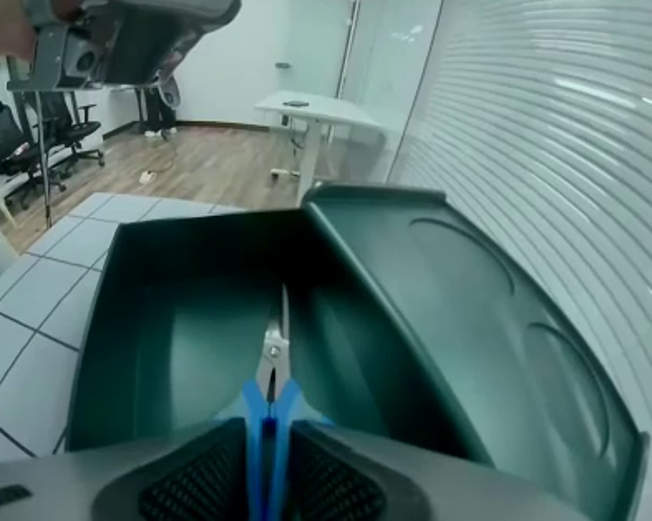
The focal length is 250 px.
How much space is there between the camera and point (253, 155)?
2774 mm

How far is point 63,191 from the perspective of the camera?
1.474 m

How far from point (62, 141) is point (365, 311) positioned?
3.115 m

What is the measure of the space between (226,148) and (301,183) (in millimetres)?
1924

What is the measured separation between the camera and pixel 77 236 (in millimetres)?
175

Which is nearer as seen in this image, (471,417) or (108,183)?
(471,417)

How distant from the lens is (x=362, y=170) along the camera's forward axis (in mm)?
1462

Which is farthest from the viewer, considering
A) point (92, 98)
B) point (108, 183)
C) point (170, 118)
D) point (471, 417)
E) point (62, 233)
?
point (170, 118)

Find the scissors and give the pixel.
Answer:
(274, 365)

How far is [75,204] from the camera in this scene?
4.526 feet

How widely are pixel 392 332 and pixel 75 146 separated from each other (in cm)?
339.5

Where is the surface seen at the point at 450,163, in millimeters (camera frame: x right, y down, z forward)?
(332, -256, 643)

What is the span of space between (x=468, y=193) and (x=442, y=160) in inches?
6.95

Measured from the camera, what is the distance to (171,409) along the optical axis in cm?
10.4

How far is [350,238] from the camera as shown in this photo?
14.0 centimetres

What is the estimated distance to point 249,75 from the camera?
10.207 feet

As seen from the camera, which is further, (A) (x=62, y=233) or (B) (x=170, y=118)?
(B) (x=170, y=118)

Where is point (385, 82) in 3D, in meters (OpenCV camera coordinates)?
(0.340, -0.921, 1.201)

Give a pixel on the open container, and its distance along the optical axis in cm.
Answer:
(153, 350), 12.3 cm
